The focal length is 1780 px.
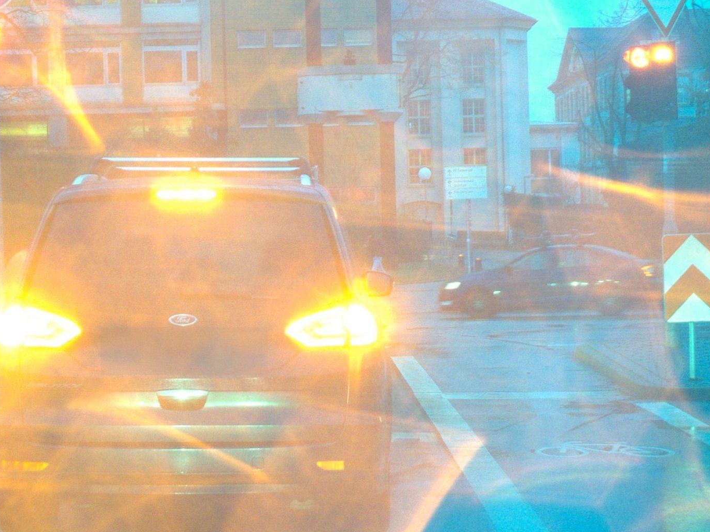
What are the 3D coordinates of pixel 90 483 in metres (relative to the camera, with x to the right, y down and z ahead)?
(-1.12, 0.91, 7.48)

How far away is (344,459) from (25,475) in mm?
1335

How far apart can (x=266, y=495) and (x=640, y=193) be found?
27.9 feet

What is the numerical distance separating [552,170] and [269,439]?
8.25 meters

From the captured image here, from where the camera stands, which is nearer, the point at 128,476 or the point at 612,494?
the point at 128,476

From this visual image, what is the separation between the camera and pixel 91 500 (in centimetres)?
754

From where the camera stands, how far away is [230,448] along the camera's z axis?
24.7 ft

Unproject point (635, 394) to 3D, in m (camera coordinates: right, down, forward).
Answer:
(2.41, 1.10, 15.30)

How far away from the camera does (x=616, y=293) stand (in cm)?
1538

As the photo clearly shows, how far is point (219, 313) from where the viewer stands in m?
7.51

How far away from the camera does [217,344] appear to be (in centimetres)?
753

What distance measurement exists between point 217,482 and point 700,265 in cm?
856

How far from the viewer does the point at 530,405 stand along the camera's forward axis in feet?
50.9

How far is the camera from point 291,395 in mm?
7522

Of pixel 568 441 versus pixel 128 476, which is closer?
pixel 128 476

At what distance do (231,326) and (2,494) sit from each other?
1210 millimetres

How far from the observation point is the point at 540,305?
1544 cm

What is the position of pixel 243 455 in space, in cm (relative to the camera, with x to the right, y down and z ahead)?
(-47, 80, 749)

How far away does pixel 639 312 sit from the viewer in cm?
1539

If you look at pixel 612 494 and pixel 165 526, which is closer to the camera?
pixel 165 526

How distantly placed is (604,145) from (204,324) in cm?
839
